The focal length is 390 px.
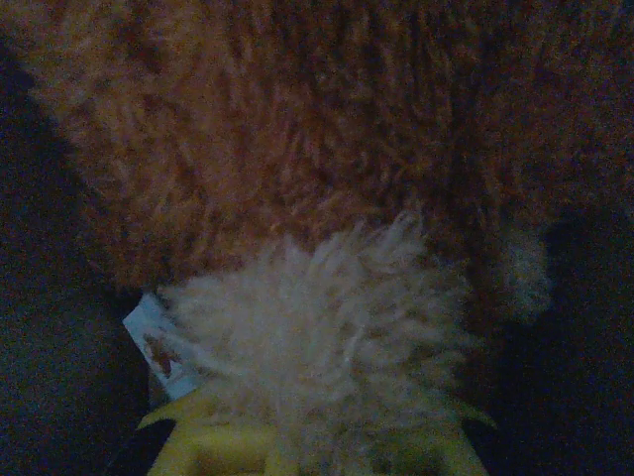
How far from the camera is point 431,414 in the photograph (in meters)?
0.065

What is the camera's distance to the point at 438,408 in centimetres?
6.7

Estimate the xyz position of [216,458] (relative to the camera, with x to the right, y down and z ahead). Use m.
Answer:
(-0.015, 0.034, 0.059)

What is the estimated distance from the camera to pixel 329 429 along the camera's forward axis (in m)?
0.062

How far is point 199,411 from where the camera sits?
0.220ft

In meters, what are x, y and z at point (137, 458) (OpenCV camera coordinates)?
(-0.025, 0.032, 0.055)

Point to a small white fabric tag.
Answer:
(154,347)

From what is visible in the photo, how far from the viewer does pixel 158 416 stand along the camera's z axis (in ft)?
0.220

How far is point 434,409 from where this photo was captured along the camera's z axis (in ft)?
0.219

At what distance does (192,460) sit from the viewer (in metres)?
0.055

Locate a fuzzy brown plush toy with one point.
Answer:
(298, 148)

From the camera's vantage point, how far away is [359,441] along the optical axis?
58 mm
